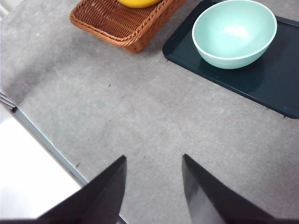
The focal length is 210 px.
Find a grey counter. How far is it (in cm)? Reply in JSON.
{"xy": [154, 116], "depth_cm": 35.5}
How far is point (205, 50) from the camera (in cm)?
35.5
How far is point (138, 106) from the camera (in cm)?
37.3
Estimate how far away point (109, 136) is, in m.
0.363
